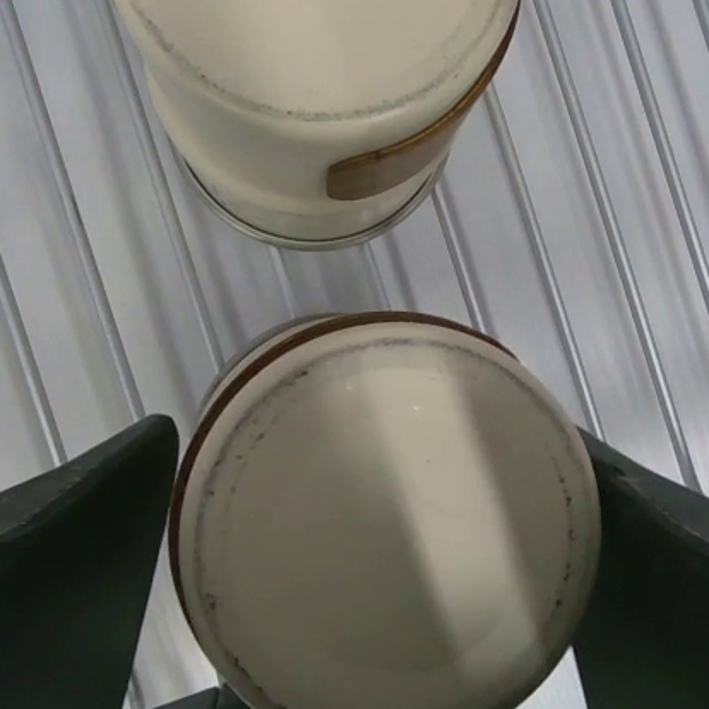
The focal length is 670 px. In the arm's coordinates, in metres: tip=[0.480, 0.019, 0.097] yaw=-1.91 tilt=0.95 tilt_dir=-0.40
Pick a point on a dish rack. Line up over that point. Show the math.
Dish rack: at (81, 281)
Spot straight below the gripper: (354, 428)
Offset right in the image ≈ -0.083 m
Offset up in the image ≈ 0.042 m
Image right, in the arm's axes = (cos(yaw), sin(yaw)) = (cos(-1.91), sin(-1.91)) = (-0.333, -0.943)
Image up, in the arm's axes = (-sin(yaw), cos(yaw)) = (0.943, -0.333)
Move = offset right · image right + offset up · image up = -0.083 · (-0.333, -0.943) + 0.042 · (0.943, -0.333) = (0.067, 0.064) m
Goal = tip + move = (0.480, 0.019) + (0.067, 0.064) = (0.547, 0.083) m
Distance to move = √(0.067² + 0.064²) = 0.093 m
Already lined up (within 0.02 m)? 0.093 ≥ 0.02, so no
